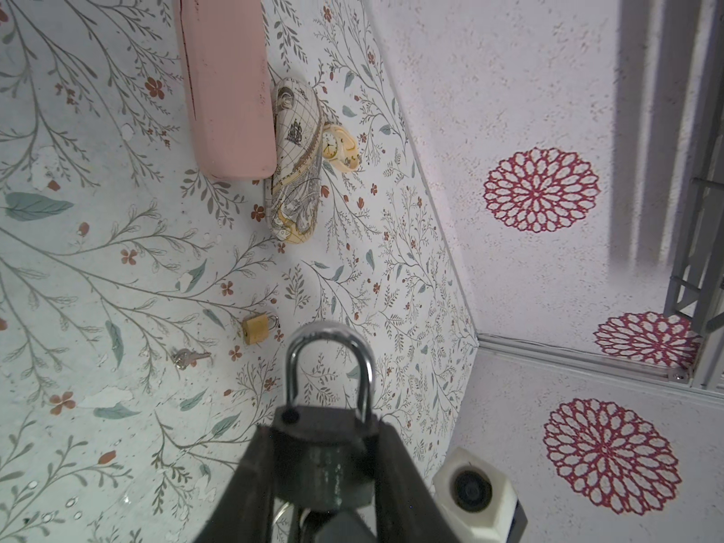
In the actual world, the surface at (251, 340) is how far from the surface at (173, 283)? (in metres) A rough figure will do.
roughly 0.09 metres

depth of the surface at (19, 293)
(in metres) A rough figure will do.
About 0.17 metres from the camera.

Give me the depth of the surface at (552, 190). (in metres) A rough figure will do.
That's 0.57 metres.

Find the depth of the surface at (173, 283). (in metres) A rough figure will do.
0.24 metres or so.

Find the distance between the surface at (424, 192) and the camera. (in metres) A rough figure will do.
The surface at (424, 192) sits about 0.60 metres away.

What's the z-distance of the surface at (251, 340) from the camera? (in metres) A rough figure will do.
About 0.30 metres from the camera.

